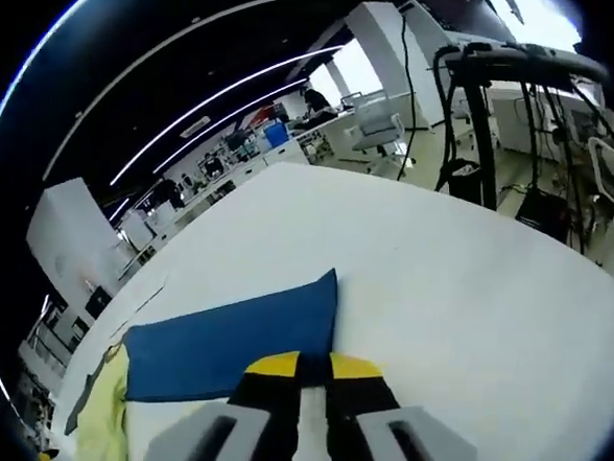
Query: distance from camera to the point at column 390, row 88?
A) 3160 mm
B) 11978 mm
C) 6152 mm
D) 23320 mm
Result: A
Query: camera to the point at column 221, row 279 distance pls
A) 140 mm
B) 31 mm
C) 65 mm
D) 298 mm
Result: D
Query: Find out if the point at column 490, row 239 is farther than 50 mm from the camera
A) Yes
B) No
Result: A
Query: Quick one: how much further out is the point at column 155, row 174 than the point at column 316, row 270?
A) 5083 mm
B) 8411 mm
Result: A
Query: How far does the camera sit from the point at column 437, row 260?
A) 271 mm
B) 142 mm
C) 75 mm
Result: B
